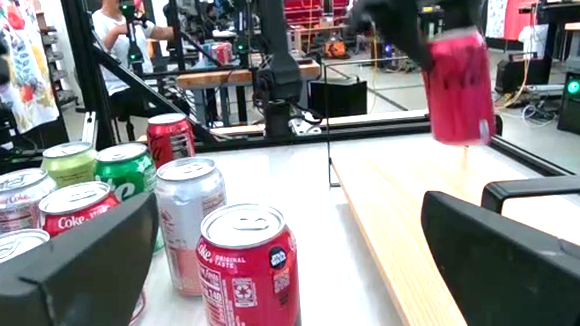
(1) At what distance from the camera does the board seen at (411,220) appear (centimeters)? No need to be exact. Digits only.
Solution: 37
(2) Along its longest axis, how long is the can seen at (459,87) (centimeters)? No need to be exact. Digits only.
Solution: 13
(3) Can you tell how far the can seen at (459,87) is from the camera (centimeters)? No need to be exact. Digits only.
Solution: 40
